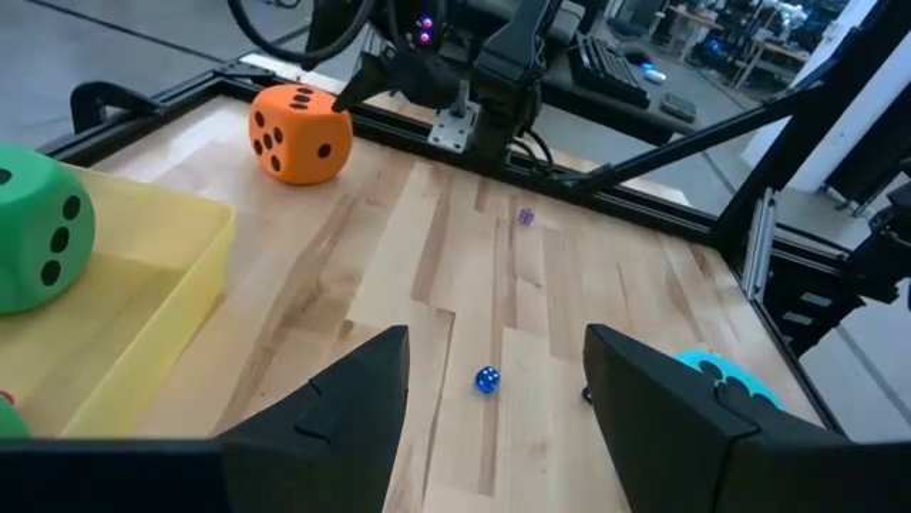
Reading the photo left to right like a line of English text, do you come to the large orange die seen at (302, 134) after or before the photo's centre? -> before
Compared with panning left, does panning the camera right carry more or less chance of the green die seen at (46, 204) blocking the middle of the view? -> less
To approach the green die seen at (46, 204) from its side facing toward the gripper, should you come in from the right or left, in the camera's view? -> right
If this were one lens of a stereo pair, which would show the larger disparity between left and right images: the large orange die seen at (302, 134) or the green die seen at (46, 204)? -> the green die
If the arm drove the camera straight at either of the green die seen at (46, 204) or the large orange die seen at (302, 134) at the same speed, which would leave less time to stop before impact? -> the green die
